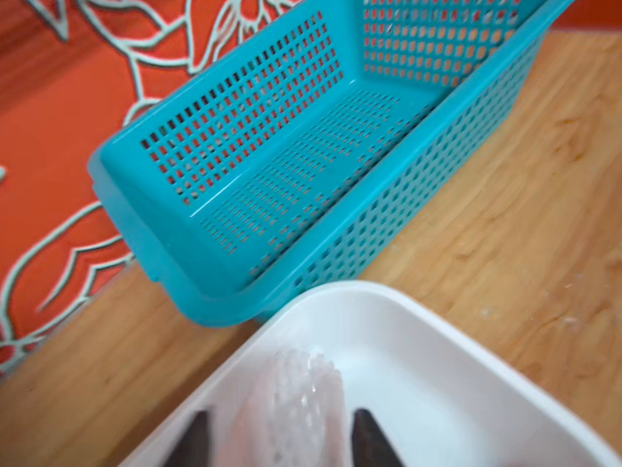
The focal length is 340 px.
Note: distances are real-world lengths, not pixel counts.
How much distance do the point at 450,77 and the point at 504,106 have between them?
84 millimetres

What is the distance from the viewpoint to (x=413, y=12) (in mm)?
366

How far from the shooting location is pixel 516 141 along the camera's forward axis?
12.37 inches

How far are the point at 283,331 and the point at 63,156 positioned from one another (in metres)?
0.273

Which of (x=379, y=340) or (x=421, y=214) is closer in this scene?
(x=379, y=340)

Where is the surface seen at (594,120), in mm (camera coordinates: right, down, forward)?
(233, -87, 306)

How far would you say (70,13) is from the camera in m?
0.268

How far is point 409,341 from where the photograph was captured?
0.607 ft

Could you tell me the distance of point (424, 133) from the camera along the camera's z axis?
185 mm

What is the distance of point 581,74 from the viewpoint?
348 mm

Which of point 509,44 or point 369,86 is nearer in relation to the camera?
point 509,44

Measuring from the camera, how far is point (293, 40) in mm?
383

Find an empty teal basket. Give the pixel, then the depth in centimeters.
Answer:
(315, 148), 38.1 centimeters

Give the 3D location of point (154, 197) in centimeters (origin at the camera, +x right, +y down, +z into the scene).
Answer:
(-15.8, -3.4, 33.0)

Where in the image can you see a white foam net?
(294, 413)

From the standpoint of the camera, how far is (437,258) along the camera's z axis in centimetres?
25.9

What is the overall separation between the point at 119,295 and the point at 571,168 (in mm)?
402

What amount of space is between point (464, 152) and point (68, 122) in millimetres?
345

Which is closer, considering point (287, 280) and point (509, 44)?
point (287, 280)
